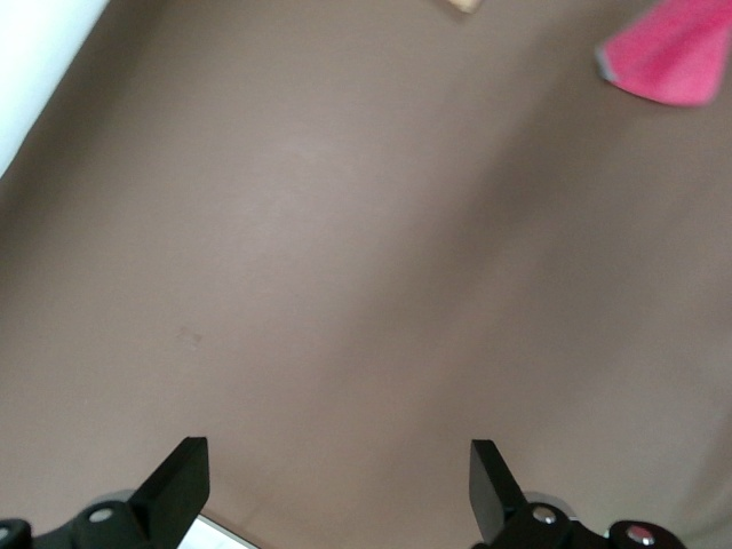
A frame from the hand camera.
- What depth does the camera see the cloth at (673, 52) at? Report lengths in m.
= 0.521
- What depth does the camera see the spot at (642, 132) at? Report lengths in m.
= 0.541
- What depth does the camera see the spot at (528, 188) at? Report lengths in m.
= 0.549
- What depth does the camera see the spot at (347, 458) at? Report lengths in m.
= 0.602
- What depth does the camera see the spot at (689, 237) at? Report lengths in m.
= 0.564
- What depth does the camera see the spot at (331, 276) at? Report lengths in m.
= 0.560
- how about the spot at (120, 526), is it farther than 0.042 metres from the camera
Write 1 for yes and 0 for no.
= 1
